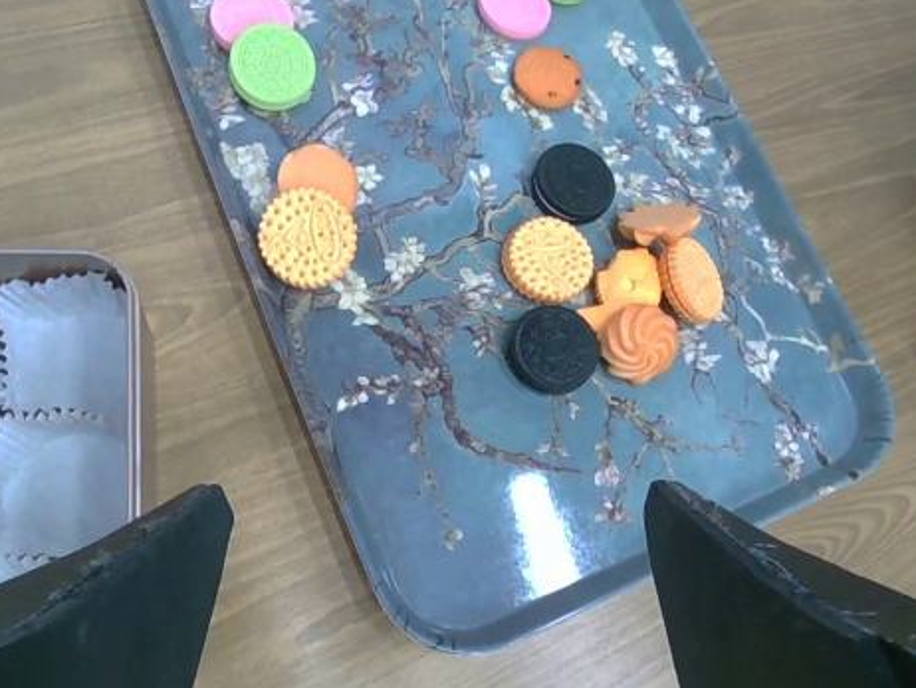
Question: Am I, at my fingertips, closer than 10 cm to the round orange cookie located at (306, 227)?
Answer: no

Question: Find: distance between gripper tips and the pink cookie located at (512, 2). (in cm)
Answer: 40.3 cm

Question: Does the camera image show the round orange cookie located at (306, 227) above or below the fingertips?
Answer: above

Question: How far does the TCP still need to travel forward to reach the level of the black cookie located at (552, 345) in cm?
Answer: 19.0 cm

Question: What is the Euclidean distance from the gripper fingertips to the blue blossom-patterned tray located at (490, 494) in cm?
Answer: 22.8 cm

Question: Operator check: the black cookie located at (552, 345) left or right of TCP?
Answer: right

